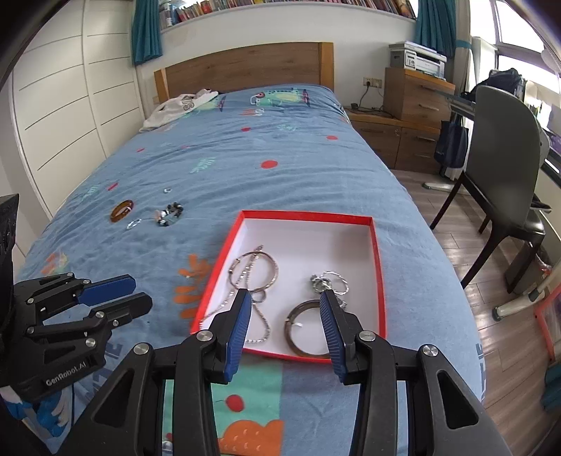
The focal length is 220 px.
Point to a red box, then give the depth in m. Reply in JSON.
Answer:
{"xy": [305, 214], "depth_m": 0.322}

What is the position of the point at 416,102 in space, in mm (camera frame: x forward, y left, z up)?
(1130, -952, 1000)

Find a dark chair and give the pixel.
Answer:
(505, 147)

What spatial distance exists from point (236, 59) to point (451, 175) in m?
2.010

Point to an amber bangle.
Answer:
[122, 210]

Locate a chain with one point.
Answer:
(251, 259)

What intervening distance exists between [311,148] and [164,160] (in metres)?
0.499

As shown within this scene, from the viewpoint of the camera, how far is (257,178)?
0.483m

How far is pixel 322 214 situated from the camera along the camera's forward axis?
0.315 m

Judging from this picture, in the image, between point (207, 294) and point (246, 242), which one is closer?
point (207, 294)

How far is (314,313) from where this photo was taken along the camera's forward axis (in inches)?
9.82

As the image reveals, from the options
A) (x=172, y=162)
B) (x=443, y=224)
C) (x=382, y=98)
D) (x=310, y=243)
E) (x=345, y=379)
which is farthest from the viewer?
(x=382, y=98)

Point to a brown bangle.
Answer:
(309, 330)

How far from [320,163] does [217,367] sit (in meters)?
0.531

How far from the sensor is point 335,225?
321 millimetres

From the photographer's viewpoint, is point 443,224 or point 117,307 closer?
point 117,307

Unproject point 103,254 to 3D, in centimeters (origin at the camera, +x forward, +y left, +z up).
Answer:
(33.5, 38.3, -3.3)

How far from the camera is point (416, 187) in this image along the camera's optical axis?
134.7 centimetres

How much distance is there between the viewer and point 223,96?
1238mm

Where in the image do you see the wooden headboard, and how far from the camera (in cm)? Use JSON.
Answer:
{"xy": [245, 67], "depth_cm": 130.6}

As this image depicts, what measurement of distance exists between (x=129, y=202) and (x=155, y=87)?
6.077 ft

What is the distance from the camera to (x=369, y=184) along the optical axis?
44.6cm

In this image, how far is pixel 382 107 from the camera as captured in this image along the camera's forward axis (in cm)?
151.7
